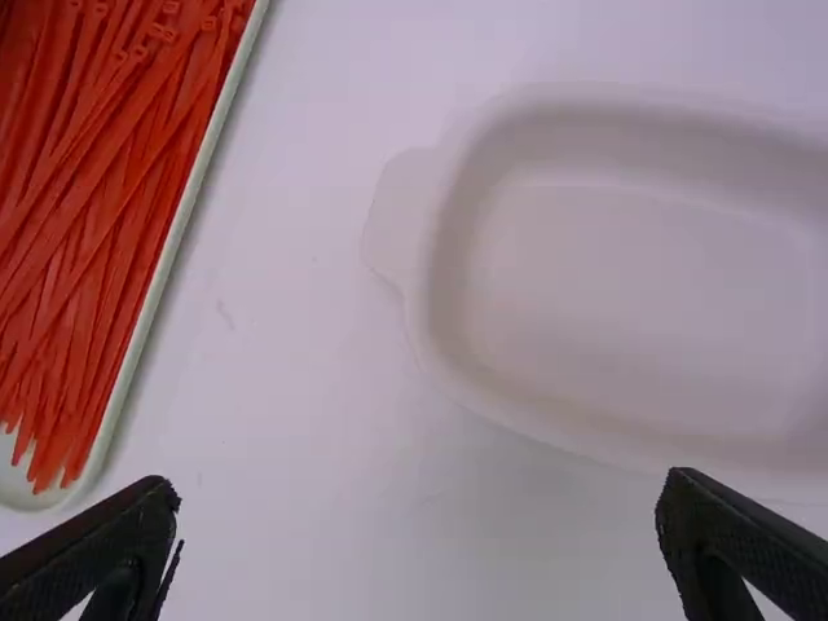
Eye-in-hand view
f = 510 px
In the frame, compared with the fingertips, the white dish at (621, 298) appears higher.
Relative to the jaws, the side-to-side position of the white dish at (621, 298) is 4 inches to the right.
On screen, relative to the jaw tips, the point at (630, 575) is lower.
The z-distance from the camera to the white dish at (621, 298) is 9 inches.
